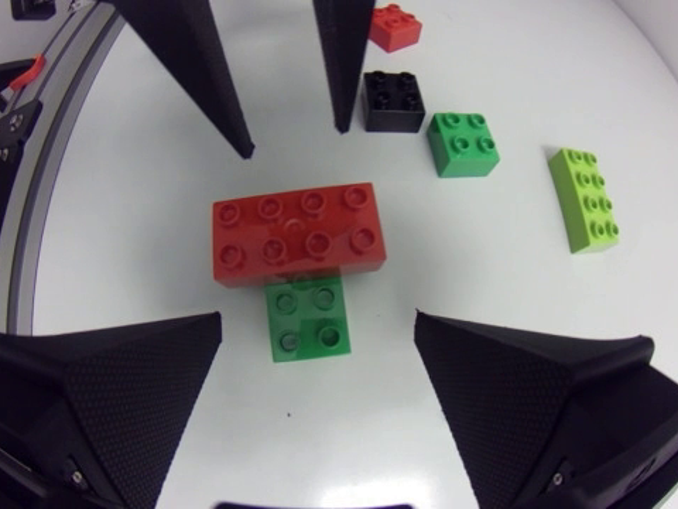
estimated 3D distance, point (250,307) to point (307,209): 6 cm
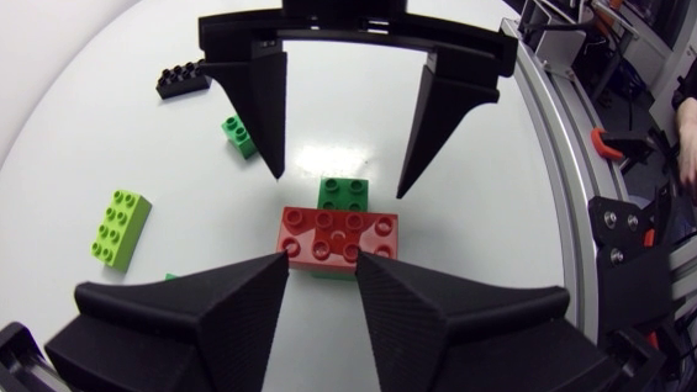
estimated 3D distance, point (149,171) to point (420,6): 42 cm
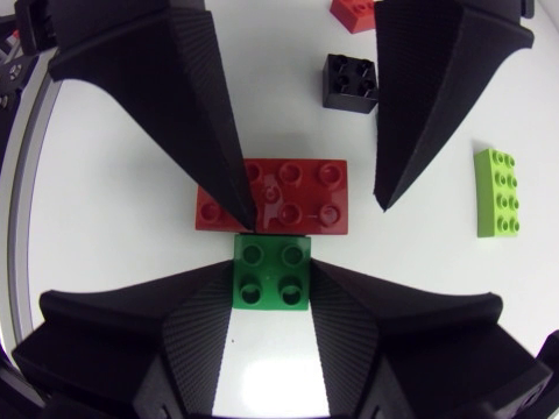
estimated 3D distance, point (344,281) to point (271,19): 19 cm
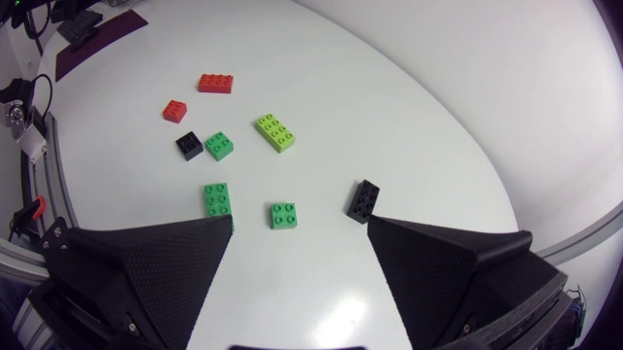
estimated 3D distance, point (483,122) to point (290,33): 65 cm
